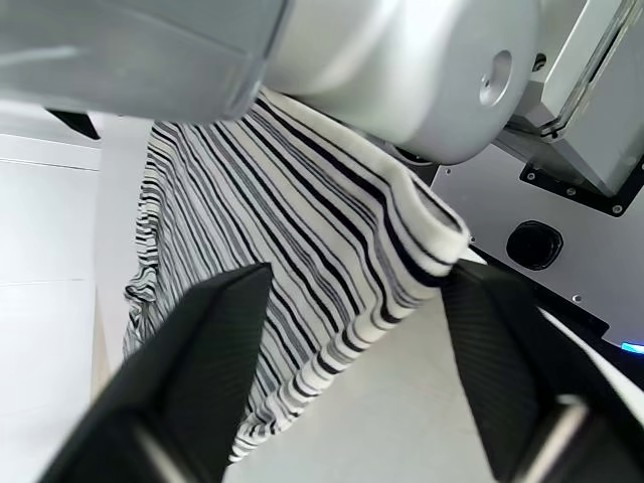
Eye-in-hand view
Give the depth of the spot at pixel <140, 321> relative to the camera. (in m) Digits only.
0.334
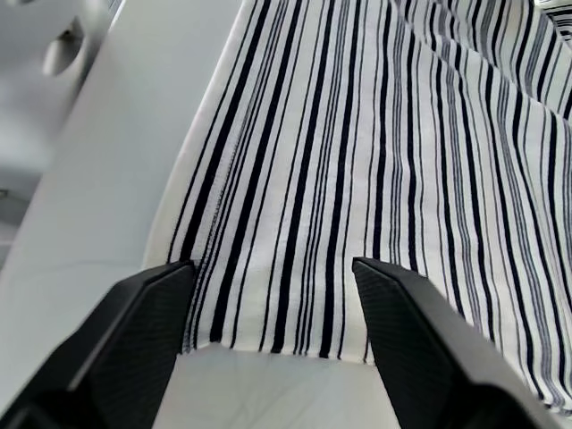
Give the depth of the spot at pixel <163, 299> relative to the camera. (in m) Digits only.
0.077
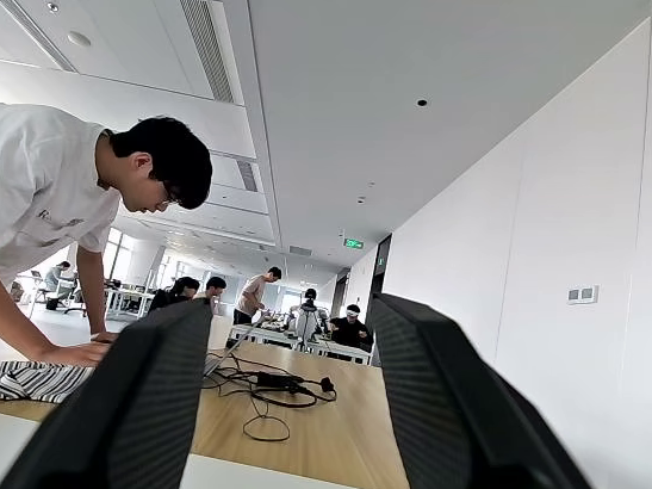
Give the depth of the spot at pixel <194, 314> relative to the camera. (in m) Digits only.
0.085
